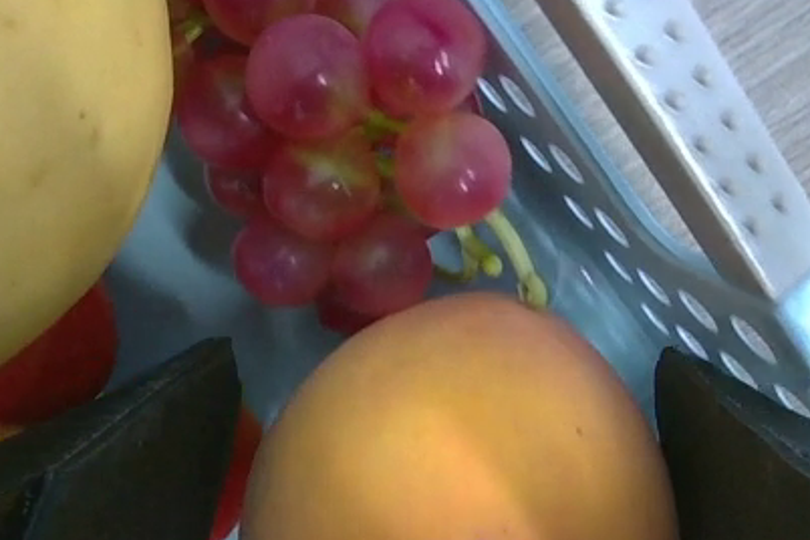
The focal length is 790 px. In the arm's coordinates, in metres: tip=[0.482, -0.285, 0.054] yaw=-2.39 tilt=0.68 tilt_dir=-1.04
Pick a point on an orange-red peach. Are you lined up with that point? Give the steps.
Orange-red peach: pixel (456, 528)
Where the gripper would land if it went straight down: (444, 357)
Error right in the image: about -0.007 m
Error up in the image: about -0.006 m
Image right, in the arm's axes = (cos(yaw), sin(yaw)) = (cos(-2.39), sin(-2.39)) = (-0.731, -0.683)
Image up, in the arm's axes = (-sin(yaw), cos(yaw)) = (0.683, -0.731)
Move = error right * image right + error up * image up = -0.007 * (-0.731, -0.683) + (-0.006) * (0.683, -0.731) = (0.001, 0.009) m
New position = tip + move = (0.482, -0.285) + (0.001, 0.009) = (0.483, -0.276) m
Distance to move = sqrt(0.001^2 + 0.009^2) = 0.009 m
Lined up (within 0.02 m)? 0.009 < 0.02, so yes
